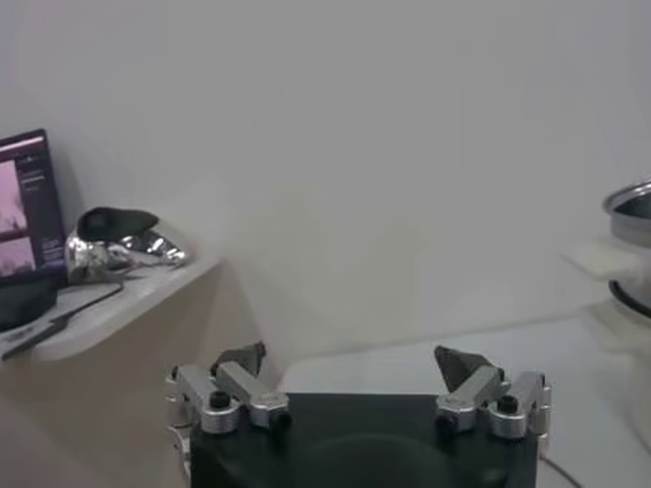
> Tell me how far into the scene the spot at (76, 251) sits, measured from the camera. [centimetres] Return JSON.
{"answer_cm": 65.3}
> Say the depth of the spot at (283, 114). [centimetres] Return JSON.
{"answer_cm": 65.3}
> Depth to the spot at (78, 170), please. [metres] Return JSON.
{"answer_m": 0.717}
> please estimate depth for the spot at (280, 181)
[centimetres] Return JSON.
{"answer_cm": 67.1}
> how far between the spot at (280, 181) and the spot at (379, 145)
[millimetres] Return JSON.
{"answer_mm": 160}
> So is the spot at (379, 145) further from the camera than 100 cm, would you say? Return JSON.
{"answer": false}
